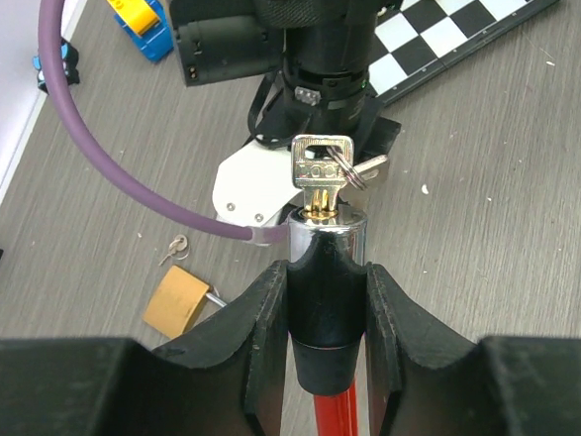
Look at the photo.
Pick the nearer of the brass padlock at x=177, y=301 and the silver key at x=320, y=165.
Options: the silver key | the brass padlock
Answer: the silver key
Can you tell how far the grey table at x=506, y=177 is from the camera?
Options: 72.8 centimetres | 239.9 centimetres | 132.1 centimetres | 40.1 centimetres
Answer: 40.1 centimetres
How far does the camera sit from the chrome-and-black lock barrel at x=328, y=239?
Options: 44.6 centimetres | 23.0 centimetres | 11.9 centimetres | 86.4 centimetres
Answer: 11.9 centimetres
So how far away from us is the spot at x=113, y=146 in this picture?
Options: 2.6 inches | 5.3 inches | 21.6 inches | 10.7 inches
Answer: 21.6 inches
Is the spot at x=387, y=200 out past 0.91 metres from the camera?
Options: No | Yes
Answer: No
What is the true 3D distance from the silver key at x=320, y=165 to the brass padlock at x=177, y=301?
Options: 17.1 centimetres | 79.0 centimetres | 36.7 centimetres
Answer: 36.7 centimetres
